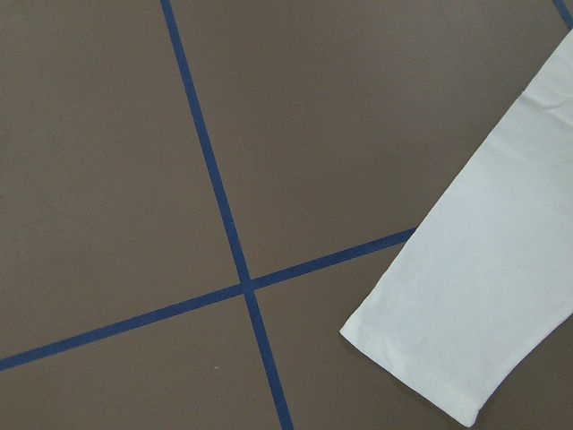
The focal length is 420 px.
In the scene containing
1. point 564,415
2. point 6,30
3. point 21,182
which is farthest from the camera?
point 6,30

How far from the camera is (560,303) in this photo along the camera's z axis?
367mm

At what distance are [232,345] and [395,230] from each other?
0.181m

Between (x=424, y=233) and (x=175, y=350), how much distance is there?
9.85 inches

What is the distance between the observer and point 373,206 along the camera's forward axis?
39.4 centimetres

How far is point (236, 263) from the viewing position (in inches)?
15.20

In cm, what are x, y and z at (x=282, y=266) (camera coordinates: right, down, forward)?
(-0.4, 4.5, 38.4)

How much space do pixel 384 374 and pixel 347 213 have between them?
145 mm

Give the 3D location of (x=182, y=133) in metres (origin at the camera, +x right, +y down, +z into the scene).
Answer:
(-0.105, -0.084, 0.418)

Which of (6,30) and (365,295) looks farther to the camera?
(6,30)

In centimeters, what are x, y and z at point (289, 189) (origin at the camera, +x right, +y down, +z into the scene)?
(0.3, -2.7, 40.1)

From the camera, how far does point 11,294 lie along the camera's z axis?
38.7 centimetres

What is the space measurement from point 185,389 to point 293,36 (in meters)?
0.361

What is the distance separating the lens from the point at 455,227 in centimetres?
38.6

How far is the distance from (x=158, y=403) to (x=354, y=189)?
0.856 feet

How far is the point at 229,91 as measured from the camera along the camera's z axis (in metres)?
0.426

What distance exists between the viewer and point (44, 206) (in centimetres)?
40.5

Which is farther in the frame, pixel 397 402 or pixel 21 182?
pixel 21 182

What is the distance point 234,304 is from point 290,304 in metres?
0.051

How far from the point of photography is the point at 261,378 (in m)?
0.362

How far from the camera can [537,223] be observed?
0.384 meters

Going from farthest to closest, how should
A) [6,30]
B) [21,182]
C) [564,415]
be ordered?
1. [6,30]
2. [21,182]
3. [564,415]

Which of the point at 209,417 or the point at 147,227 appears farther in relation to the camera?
the point at 147,227
